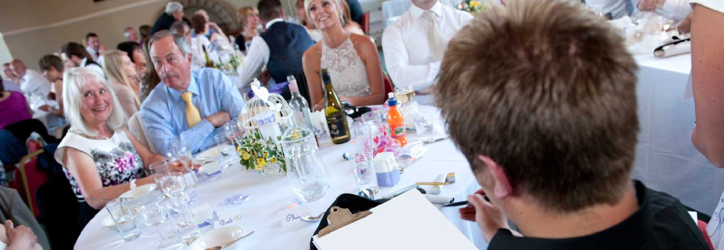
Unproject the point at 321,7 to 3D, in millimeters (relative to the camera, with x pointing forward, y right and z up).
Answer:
(2865, -282, 813)

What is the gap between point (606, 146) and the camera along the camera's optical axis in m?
0.62

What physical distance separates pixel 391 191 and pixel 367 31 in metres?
6.03

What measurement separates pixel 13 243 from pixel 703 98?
2.50 metres

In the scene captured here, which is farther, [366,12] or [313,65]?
[366,12]

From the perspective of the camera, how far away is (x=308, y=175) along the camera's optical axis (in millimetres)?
1464

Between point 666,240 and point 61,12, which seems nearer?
point 666,240

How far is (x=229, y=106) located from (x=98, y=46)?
8647 mm

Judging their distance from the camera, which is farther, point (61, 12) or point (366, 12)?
point (61, 12)

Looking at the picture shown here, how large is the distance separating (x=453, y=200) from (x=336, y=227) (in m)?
0.37

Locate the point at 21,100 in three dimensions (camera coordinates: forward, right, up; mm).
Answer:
(5172, -4252, 303)

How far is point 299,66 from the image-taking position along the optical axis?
13.1 feet

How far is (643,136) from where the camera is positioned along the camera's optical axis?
210 cm

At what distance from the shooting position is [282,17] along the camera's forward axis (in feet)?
19.1

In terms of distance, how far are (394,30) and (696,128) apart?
1.95 metres

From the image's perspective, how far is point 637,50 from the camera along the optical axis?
219 centimetres

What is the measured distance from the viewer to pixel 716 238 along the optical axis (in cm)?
116

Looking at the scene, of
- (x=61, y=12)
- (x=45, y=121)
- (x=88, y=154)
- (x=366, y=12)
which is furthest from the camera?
(x=61, y=12)

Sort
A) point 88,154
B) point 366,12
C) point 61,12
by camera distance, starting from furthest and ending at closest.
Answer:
point 61,12 → point 366,12 → point 88,154

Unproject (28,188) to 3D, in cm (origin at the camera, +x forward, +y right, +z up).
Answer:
(254, -205, -39)

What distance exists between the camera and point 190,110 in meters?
2.72

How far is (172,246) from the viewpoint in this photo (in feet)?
4.44

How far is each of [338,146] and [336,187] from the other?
413mm
